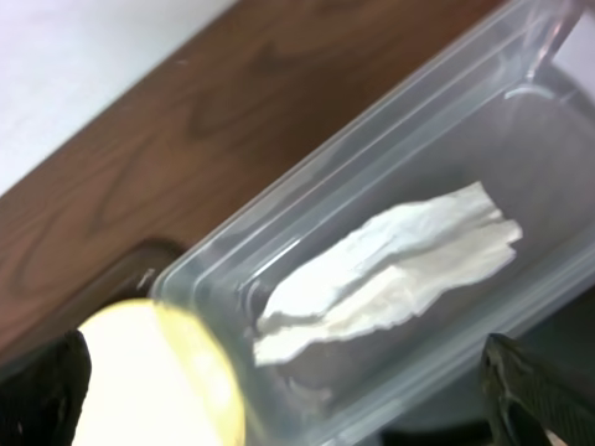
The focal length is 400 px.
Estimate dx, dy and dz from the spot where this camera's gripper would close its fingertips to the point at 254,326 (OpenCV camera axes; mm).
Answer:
(-29, 47, 222)

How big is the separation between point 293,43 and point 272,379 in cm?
29.3

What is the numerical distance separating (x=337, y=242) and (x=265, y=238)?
0.193ft

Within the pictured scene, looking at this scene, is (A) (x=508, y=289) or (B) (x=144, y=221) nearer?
(A) (x=508, y=289)

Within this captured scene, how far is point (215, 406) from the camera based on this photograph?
0.313 meters

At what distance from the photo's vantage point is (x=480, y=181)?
1.003 ft

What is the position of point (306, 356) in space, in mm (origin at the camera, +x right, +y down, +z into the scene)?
(7, 100, 304)

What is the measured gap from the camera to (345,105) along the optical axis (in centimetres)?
34.6

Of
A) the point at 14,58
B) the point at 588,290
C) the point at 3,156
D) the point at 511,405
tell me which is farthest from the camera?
the point at 3,156

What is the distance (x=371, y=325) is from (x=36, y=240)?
0.339 metres

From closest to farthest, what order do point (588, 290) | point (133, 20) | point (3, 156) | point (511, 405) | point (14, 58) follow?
point (511, 405) < point (588, 290) < point (14, 58) < point (133, 20) < point (3, 156)

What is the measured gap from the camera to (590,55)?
260mm

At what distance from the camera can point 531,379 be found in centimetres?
7.6

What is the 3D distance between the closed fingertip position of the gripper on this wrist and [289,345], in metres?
0.194

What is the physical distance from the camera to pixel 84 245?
0.378 metres

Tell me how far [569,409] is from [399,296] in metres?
0.214

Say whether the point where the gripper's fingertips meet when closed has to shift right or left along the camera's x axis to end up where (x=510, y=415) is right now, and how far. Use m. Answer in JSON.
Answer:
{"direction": "right", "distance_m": 0.047}

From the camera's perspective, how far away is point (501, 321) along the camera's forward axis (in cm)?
28.3

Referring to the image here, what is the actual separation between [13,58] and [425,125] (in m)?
0.335

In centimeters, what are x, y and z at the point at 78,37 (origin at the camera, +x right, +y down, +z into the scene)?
(-18.5, -15.7, 32.9)

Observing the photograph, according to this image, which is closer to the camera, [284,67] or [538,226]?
[538,226]

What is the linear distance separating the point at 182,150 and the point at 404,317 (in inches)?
9.62

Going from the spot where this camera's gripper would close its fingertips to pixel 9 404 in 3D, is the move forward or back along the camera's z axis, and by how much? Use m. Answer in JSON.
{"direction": "back", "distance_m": 0.025}

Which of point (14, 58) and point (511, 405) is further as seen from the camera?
point (14, 58)

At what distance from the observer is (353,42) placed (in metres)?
0.356

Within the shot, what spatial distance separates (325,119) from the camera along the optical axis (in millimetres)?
347

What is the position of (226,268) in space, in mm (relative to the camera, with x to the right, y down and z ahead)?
(-50, 32, 281)
